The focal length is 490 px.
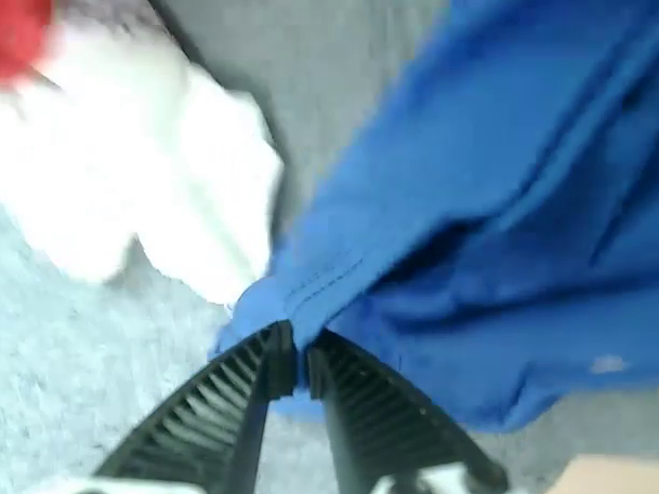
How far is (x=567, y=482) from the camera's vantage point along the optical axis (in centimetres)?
19.8

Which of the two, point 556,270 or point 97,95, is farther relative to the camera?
point 97,95

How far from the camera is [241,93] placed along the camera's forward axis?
23.2cm

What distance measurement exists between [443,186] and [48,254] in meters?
0.230

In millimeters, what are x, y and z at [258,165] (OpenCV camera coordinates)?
(-32, -36, 217)

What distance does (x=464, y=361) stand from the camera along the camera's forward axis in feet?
0.599

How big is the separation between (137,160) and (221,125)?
0.040 m

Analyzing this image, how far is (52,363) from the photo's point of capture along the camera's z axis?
31.5 centimetres

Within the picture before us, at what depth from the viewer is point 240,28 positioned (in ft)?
0.739

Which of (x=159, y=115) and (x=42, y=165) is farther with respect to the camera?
(x=42, y=165)

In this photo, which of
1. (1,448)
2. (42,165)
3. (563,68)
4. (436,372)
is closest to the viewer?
(563,68)

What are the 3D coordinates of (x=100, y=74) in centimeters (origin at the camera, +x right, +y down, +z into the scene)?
(-10.1, -7.7, 21.7)

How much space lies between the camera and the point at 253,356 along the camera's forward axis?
114 mm

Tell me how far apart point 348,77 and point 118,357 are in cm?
21.0

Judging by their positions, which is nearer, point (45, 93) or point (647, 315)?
point (647, 315)

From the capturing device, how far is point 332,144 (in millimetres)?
218

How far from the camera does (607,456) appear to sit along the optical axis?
0.622ft

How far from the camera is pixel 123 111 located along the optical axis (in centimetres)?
21.8

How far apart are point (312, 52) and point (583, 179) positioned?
0.402ft

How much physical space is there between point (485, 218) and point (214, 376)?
0.107m

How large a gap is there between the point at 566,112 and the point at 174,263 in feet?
0.563

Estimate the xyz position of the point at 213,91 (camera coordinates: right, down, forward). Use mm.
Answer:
(-53, -71, 224)

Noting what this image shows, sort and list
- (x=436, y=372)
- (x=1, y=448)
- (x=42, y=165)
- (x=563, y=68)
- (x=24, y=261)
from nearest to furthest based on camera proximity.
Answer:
(x=563, y=68), (x=436, y=372), (x=42, y=165), (x=24, y=261), (x=1, y=448)
